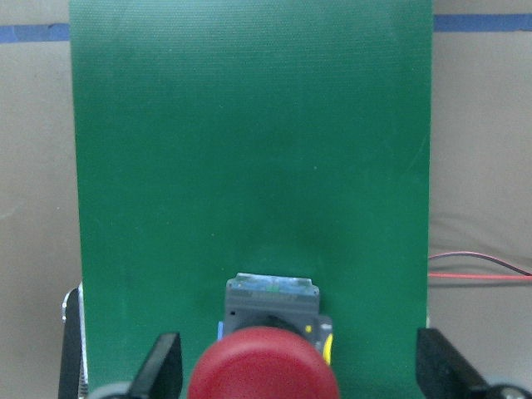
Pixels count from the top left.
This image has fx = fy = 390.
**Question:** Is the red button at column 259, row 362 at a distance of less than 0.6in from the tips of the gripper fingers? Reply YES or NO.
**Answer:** NO

